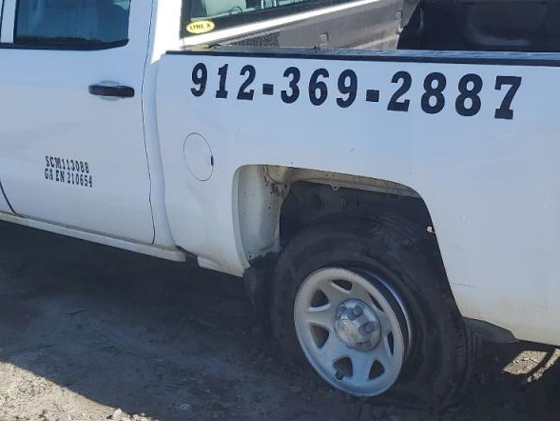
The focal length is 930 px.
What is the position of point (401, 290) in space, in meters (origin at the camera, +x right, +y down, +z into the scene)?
(0.48, 0.31, 3.66)

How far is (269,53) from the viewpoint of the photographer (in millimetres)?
3773

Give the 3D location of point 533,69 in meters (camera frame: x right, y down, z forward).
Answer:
(0.84, -0.47, 3.04)

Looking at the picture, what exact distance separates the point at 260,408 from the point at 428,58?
169cm

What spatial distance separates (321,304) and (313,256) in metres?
0.29

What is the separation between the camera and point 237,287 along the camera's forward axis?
5.42 m

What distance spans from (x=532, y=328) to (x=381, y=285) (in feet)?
2.06

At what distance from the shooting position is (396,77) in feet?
11.0

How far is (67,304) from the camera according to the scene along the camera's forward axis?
17.3 feet

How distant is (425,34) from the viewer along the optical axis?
5.57 meters

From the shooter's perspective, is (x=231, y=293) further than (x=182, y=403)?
Yes

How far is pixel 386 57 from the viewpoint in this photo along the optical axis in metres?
3.41

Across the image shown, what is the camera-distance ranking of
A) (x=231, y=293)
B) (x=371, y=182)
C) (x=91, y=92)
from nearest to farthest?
(x=371, y=182)
(x=91, y=92)
(x=231, y=293)

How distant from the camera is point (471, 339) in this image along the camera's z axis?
366cm

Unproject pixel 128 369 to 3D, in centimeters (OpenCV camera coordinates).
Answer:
(-71, 75, 445)

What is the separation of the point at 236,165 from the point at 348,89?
67cm

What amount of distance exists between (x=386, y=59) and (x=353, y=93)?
0.18 meters

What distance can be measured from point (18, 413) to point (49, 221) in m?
1.25

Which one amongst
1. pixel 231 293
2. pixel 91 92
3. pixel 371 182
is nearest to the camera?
pixel 371 182

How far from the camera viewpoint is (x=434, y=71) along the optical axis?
3275 millimetres

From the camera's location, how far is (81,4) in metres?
4.59

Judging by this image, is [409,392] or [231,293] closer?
[409,392]

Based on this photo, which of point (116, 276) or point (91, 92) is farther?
point (116, 276)
